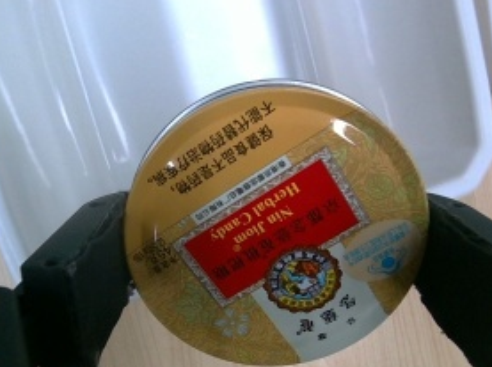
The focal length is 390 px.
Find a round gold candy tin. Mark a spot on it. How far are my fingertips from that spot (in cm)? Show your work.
Where the fingertips would meet: pixel (269, 217), depth ≈ 11.2 cm
Round gold candy tin: pixel (277, 211), depth ≈ 8.4 cm
Forward = object depth - fingertip depth = 8.4 - 11.2 = -2.8 cm
Right of the fingertips ≈ 0.0 cm
Down from the fingertips ≈ -0.3 cm
Straight-line distance = √(forward² + right² + down²) = √((-2.8)² + 0.0² + (-0.3)²) = 2.8 cm
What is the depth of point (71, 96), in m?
0.239
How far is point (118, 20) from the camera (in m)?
0.238
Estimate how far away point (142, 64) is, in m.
0.242
